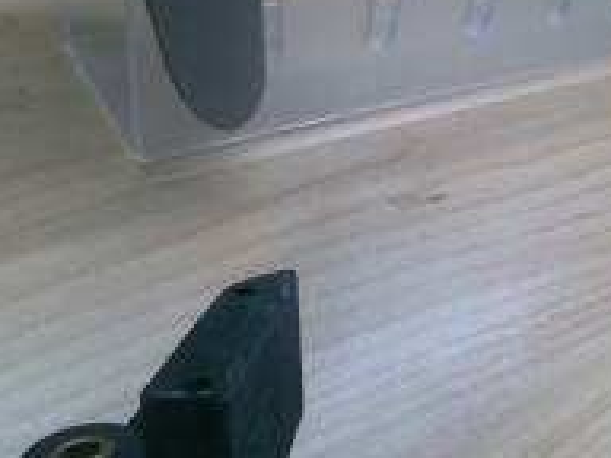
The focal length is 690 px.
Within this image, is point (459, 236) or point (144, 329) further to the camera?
point (459, 236)

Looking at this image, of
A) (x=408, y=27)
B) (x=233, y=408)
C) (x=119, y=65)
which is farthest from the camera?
(x=408, y=27)

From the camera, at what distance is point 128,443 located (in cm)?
6.9

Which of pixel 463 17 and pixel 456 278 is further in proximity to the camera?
pixel 463 17

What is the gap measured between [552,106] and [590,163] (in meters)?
0.03

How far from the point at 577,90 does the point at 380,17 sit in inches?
4.22

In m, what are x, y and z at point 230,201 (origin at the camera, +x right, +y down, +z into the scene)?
(-0.020, -0.007, 0.201)

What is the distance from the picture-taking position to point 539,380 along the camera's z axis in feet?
0.57

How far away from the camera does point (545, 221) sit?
0.706 ft

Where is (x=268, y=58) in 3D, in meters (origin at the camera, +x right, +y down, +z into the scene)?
(-0.009, -0.047, 0.199)

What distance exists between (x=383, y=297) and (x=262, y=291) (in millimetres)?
97

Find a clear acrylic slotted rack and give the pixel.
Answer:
(440, 23)

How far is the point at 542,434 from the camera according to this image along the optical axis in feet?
0.53

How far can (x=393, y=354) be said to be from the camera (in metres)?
0.17

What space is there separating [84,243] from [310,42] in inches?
3.23

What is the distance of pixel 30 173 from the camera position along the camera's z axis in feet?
0.65

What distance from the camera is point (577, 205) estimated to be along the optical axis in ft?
0.73

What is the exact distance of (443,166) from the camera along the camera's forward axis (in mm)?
225
